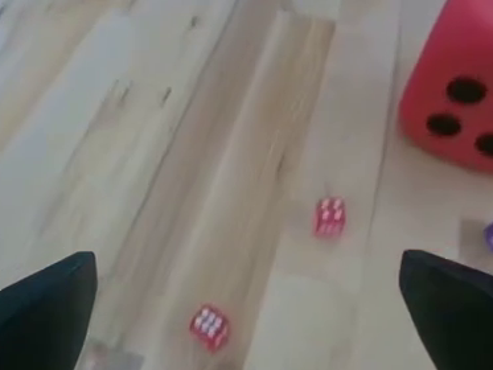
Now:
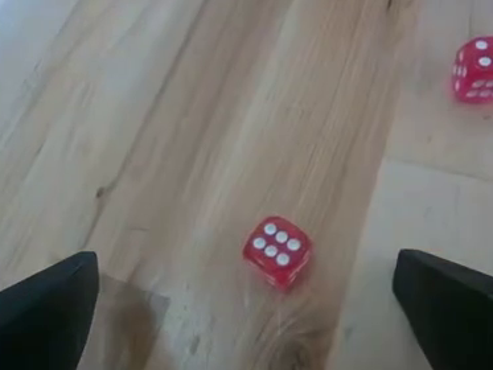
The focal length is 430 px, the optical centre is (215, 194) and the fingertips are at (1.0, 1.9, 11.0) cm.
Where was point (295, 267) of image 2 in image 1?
[219, 336]
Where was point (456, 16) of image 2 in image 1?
[318, 180]
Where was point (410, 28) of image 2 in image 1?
[290, 186]
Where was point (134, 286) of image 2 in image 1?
[120, 350]
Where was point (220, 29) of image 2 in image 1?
[175, 176]
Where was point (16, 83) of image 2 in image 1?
[34, 208]
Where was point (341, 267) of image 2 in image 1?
[246, 336]
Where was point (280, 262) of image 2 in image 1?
[210, 333]
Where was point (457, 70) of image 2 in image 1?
[313, 218]
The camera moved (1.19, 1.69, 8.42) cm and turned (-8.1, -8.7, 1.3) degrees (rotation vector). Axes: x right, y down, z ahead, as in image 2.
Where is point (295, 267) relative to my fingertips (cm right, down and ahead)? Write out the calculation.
Match in image 1: (219, 336)
Lens distortion: small
Without the rotation = (219, 336) rotated by (8.1, 8.7, -1.3) degrees = (286, 272)
Shift in x = 286 − 295 = -9 px, too small to triangulate
Depth by eye ≈ 10.5 cm
Right of the camera = (x − centre x) × depth ÷ focal length = (295 − 215) × 10.5 ÷ 430 = 2.0 cm
Down from the camera = (y − centre y) × depth ÷ focal length = (267 − 194) × 10.5 ÷ 430 = 1.8 cm
From the fingertips = (right, down, depth) − fingertips = (2.0, 1.8, 10.5) − (1.0, 1.9, 11.0) = (1.0, -0.1, -0.5) cm
Between the fingers? yes
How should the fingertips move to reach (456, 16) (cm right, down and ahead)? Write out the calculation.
Match in image 1: (318, 180)
Lens distortion: small
Without the rotation = (318, 180) rotated by (8.1, 8.7, -1.3) degrees = (391, 113)
Shift in y = 113 − 16 = 97 px
Pixels from centre = 113 − 194 = -81 px
Depth = (focal length × move down − pixels from centre × move ahead) ÷ shift = (430 × 1.69 − (-81) × 8.42) ÷ 97 = (726.7 − (-682.02)) ÷ 97 = 1408.72 ÷ 97 = 14.5 cm
Right of the camera ≈ 8.3 cm
Down from the camera ≈ -6.1 cm
From the fingertips = (right, down, depth) − fingertips = (8.3, -6.1, 14.5) − (1.0, 1.9, 11.0) = (7.3, -8.0, 3.5) cm
Between the fingers? no
